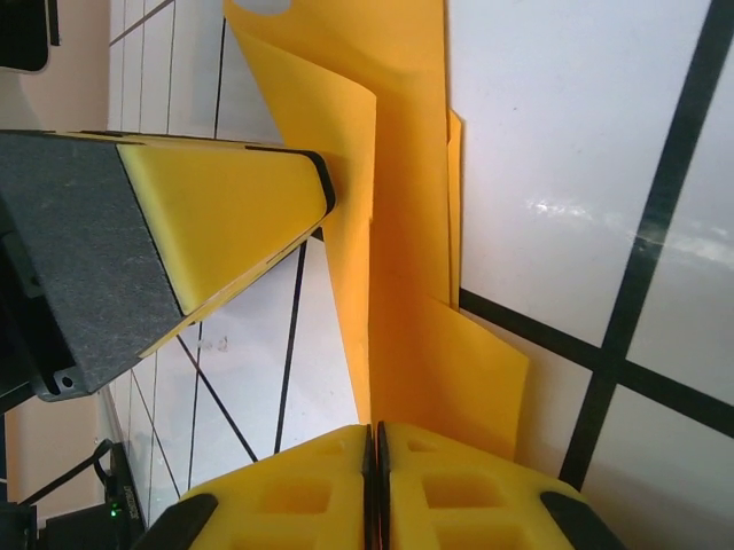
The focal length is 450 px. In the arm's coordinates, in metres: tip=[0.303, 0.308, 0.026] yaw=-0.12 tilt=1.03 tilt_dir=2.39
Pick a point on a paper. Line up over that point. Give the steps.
Paper: at (407, 229)
Where the gripper would land: (428, 434)
Error right in the image: about 0.001 m
Error up in the image: about 0.047 m
Image right, in the arm's axes = (cos(yaw), sin(yaw)) = (cos(-0.12), sin(-0.12)) = (0.993, -0.120)
Image up, in the arm's axes = (-sin(yaw), cos(yaw)) = (0.120, 0.993)
Move = error right * image right + error up * image up = 0.001 * (0.993, -0.120) + 0.047 * (0.120, 0.993) = (0.007, 0.047) m
Target = tip + move = (0.303, 0.308) + (0.007, 0.047) = (0.310, 0.355) m
Distance to move = sqrt(0.007^2 + 0.047^2) = 0.048 m
Lined up before moving (within 0.02 m)? 0.048 >= 0.02, so no
